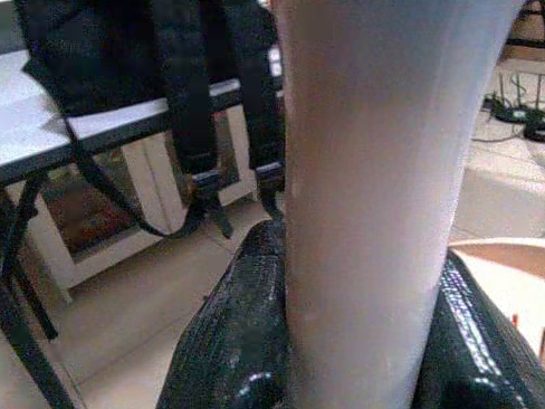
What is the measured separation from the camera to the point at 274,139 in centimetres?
49.4

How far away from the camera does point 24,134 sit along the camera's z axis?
0.491 metres

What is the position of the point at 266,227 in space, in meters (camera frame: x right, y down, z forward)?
(-0.001, 0.004, 0.088)

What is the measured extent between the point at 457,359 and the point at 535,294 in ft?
1.982

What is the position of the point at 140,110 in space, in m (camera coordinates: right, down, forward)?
(-0.142, -0.102, 0.502)

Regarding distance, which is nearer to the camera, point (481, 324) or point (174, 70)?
point (481, 324)

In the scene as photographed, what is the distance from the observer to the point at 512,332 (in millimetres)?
64

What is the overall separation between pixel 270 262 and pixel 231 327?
0.045 ft

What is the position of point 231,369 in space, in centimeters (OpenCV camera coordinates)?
(-0.5, 2.1, 5.8)

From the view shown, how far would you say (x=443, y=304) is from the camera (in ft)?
0.212

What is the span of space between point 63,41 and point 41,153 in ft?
0.386

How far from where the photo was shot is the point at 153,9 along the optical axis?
0.413 metres

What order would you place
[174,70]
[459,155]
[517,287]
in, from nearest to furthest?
[459,155], [174,70], [517,287]

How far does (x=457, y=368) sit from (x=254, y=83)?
43.9 cm

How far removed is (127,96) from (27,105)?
6.53 inches

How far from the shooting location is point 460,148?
0.177ft

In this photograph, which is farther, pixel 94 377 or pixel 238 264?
pixel 94 377

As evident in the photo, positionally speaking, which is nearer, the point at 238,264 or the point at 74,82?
the point at 238,264

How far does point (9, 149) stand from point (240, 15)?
0.860 ft

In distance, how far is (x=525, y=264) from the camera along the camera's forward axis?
22.88 inches

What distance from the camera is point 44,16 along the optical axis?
462mm

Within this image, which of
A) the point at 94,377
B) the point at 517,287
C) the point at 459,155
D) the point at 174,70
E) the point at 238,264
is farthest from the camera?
the point at 94,377

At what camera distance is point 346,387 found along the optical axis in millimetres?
61
